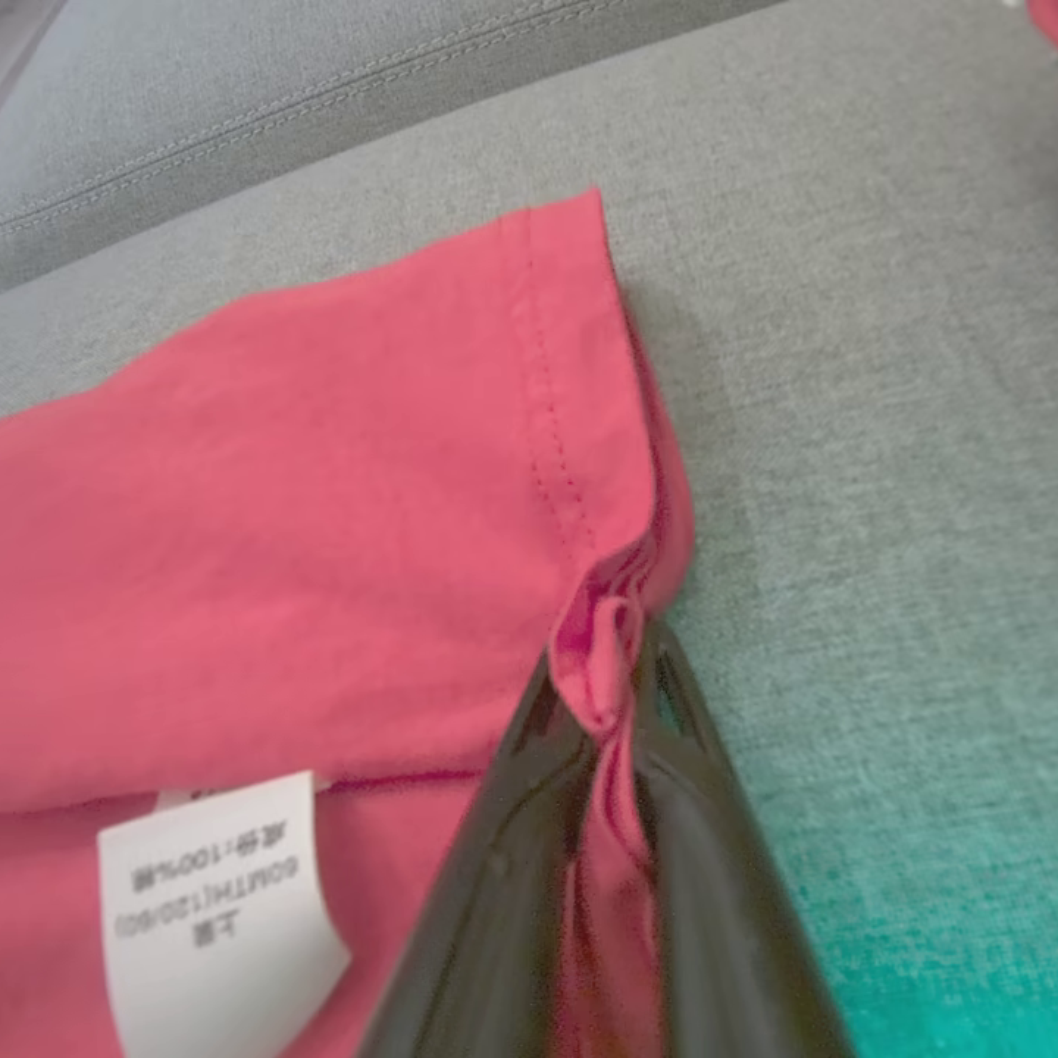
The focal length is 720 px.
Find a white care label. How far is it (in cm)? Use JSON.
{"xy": [219, 904], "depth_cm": 8.1}
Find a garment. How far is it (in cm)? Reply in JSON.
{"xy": [249, 485], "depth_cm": 12.2}
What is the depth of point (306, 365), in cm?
12.8
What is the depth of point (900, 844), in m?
0.084
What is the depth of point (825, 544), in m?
0.103
